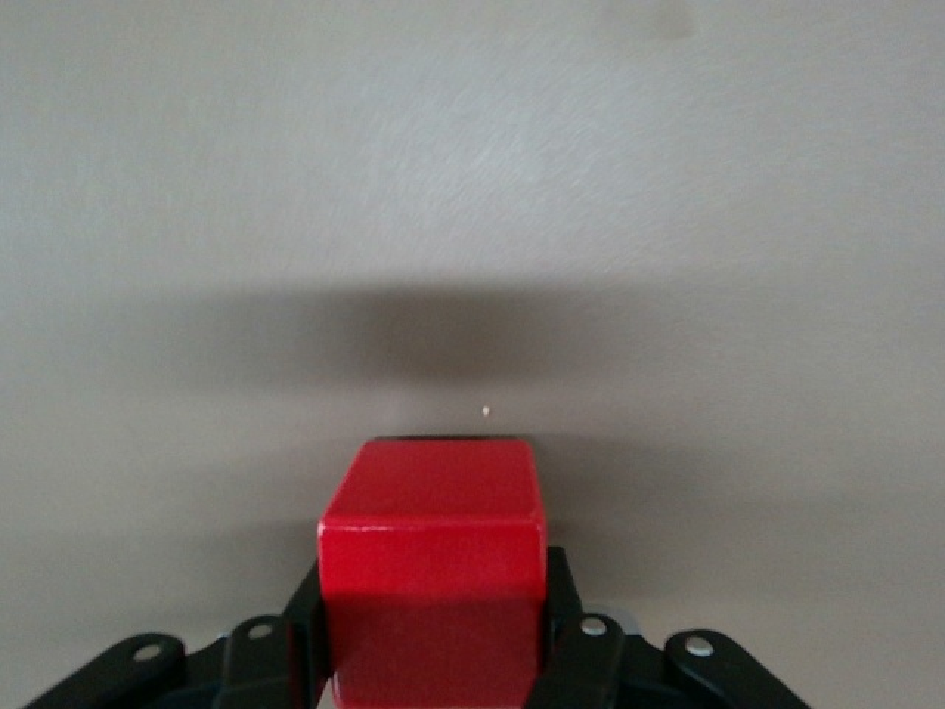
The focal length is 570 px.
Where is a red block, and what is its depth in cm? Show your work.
Location: (431, 531)
Edge pixels: (321, 573), (545, 573)
Size in the image = 545 - 321 = 224 px
Physical size ≈ 4.9 cm
Distance from the camera = focal length × physical size / size in the image = 570 × 4.9 / 224 = 12.5 cm
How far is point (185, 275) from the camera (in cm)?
16.2
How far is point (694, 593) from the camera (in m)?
0.185
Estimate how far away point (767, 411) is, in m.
0.172
